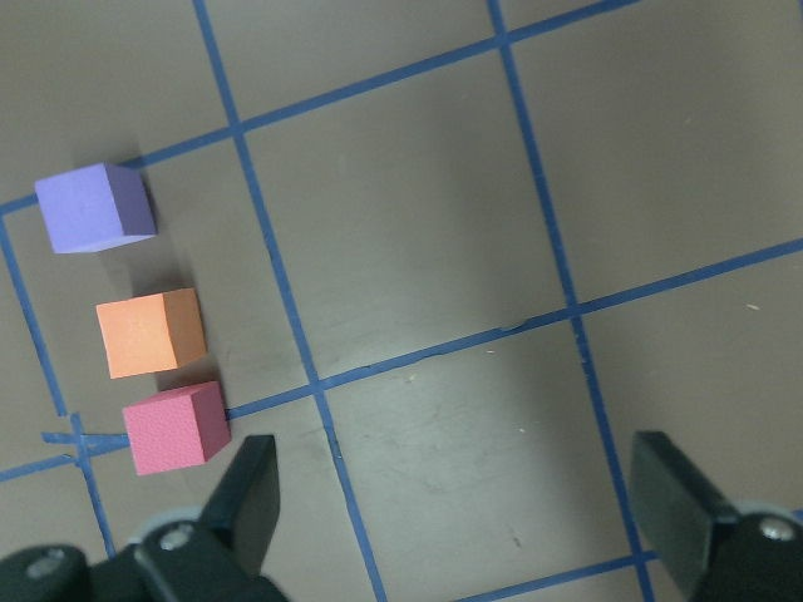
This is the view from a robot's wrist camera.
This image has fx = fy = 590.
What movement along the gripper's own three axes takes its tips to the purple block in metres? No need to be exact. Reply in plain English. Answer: Move the gripper 0.27 meters left, 0.04 meters up and 0.32 meters forward.
